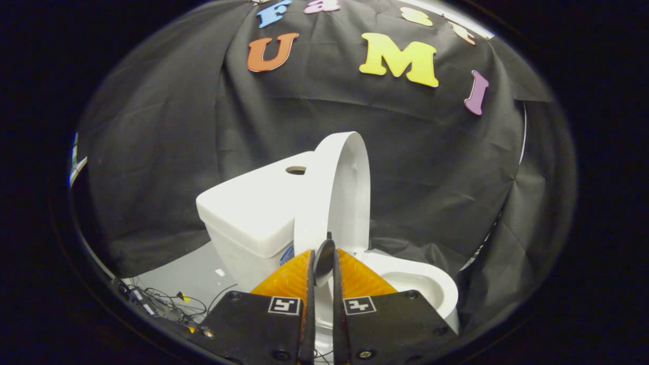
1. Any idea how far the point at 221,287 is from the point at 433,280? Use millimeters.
900 mm
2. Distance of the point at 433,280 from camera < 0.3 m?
no
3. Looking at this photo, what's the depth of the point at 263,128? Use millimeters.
915 mm
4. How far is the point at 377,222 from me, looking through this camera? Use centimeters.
109.1 cm
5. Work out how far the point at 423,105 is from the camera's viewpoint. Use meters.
0.671 m
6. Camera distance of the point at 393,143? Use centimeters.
82.7 cm
